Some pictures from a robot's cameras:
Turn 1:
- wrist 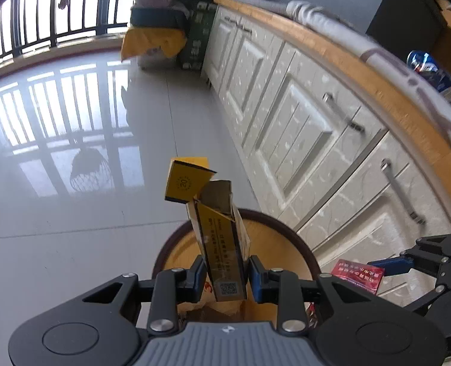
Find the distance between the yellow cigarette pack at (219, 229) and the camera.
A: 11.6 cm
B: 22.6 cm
A
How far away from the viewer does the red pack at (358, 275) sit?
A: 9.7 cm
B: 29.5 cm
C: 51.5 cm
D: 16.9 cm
D
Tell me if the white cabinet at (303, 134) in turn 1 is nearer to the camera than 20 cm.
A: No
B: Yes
A
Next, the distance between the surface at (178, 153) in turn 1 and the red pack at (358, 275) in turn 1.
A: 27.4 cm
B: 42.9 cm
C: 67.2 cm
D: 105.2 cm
C
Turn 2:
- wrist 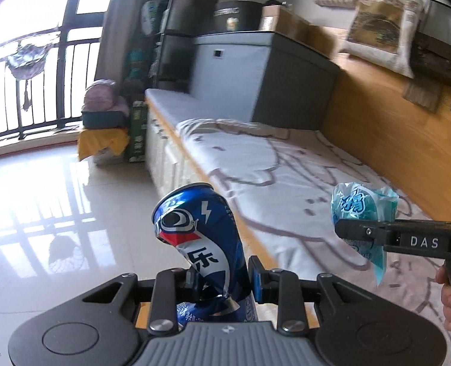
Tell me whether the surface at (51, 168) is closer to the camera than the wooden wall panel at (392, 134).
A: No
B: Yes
A
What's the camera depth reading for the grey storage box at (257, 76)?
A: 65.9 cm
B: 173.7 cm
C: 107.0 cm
A
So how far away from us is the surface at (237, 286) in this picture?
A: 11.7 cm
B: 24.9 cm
A
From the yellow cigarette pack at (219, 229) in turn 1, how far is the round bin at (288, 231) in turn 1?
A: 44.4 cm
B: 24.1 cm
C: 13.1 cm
B
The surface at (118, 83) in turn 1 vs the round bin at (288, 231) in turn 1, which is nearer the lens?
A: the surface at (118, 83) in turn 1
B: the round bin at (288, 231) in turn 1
B
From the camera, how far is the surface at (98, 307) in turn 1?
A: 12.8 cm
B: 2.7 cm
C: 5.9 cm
C
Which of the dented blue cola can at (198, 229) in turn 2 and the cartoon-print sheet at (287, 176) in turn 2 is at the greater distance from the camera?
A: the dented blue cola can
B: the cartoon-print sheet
B
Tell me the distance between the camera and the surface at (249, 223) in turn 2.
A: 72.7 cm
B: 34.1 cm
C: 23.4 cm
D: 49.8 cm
B
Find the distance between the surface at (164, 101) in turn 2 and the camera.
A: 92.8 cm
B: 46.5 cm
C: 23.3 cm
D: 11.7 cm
A
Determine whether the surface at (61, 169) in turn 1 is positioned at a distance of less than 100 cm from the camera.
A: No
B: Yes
B
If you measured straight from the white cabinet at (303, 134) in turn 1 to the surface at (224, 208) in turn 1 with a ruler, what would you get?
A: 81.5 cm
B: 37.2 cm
B
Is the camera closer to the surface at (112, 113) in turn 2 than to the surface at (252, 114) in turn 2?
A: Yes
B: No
B
